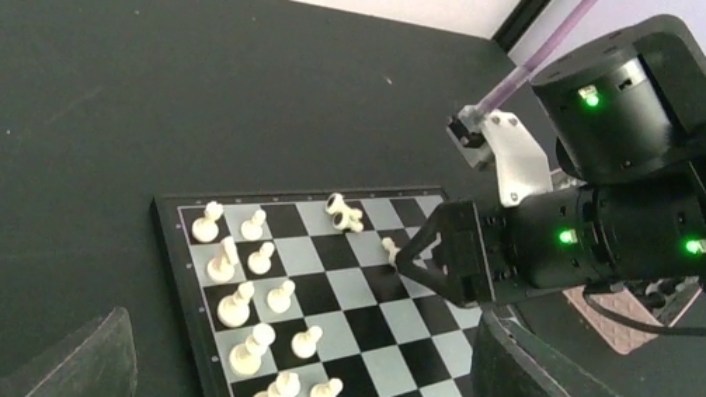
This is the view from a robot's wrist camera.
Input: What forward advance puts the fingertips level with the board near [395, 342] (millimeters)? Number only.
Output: 216
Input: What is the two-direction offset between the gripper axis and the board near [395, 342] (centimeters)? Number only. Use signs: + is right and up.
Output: (+6.0, -20.8)
